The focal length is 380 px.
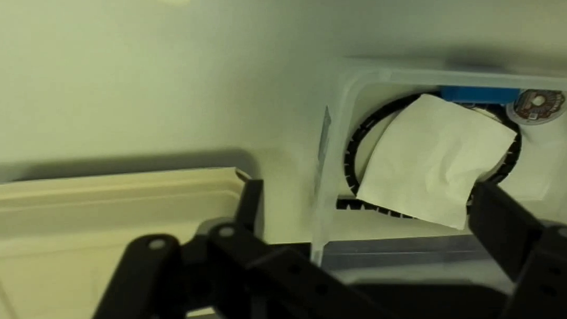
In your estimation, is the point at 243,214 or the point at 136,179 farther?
the point at 136,179

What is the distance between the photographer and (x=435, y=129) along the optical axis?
1.194 ft

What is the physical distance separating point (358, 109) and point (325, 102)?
3.4cm

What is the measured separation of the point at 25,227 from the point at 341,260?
30.4 cm

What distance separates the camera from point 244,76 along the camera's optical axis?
0.323 meters

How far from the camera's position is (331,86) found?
343 millimetres

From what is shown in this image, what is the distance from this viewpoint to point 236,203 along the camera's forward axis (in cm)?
31.0

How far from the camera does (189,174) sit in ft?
1.034

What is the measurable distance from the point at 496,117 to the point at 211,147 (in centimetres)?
28.1

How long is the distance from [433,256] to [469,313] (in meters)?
0.396

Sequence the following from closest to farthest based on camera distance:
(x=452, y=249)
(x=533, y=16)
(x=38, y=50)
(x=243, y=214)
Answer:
(x=243, y=214) < (x=38, y=50) < (x=533, y=16) < (x=452, y=249)

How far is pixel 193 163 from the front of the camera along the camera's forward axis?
14.04 inches

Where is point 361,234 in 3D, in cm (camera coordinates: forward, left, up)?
(43.1, -8.7, -8.5)

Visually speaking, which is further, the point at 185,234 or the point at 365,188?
the point at 365,188

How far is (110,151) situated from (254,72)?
0.467ft

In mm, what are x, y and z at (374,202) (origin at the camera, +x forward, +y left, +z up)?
(389, -92, -44)

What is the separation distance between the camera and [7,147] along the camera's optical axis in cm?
32.3

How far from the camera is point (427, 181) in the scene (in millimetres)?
392

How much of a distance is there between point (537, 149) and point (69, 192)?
460mm

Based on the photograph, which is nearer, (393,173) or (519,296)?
(519,296)

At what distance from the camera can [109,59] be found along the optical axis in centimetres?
29.5

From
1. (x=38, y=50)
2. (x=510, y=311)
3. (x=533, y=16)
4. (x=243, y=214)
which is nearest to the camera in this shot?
(x=510, y=311)

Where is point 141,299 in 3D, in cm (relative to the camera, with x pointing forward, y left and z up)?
(8.8, 3.2, -3.1)
